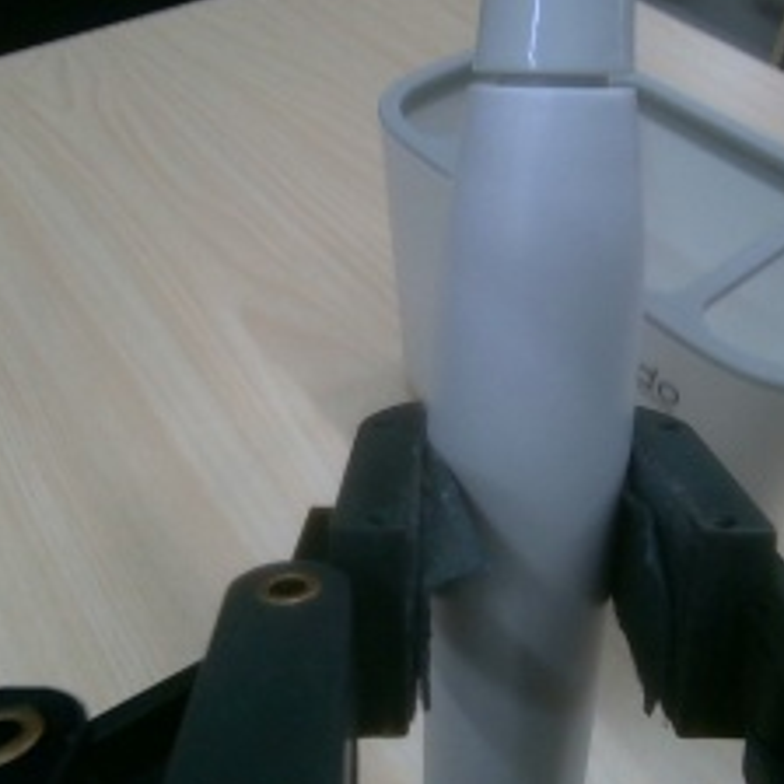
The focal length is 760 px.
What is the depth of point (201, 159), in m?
0.38
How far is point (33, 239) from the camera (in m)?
0.34
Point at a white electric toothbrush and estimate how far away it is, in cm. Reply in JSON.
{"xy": [544, 281], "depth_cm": 7.9}
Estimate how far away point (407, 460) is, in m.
0.09
